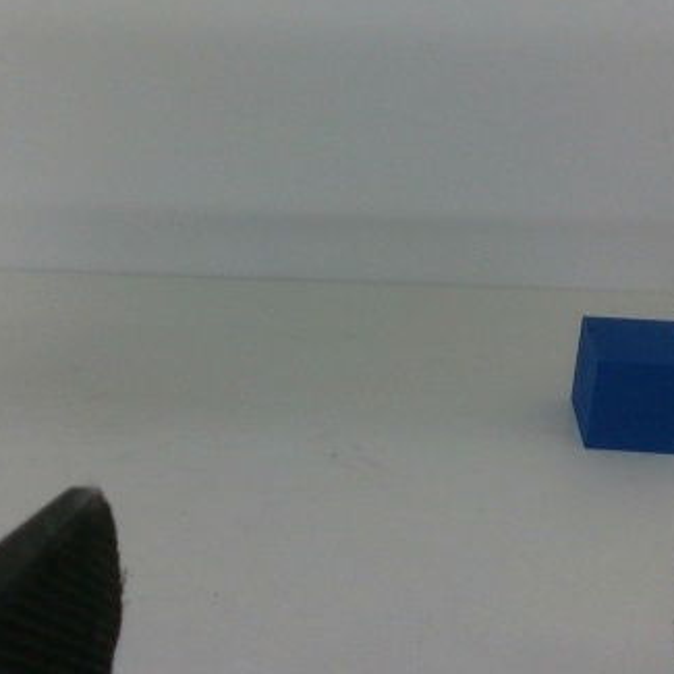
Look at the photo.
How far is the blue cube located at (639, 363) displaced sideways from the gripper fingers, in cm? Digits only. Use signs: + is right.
+13.3

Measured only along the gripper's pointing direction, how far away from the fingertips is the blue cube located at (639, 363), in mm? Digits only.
326

